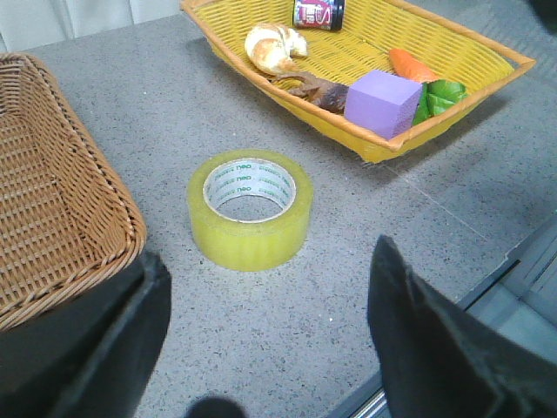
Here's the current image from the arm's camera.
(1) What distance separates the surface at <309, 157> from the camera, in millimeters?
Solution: 485 mm
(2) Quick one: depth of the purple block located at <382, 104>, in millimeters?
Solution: 436 mm
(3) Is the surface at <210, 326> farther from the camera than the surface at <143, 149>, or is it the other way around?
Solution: the surface at <143, 149>
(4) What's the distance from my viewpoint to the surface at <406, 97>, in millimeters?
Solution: 440 mm
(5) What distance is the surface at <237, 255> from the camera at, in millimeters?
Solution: 358 mm
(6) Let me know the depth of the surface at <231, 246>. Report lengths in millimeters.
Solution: 351 mm
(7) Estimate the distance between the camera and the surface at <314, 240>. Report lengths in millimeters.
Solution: 402 mm
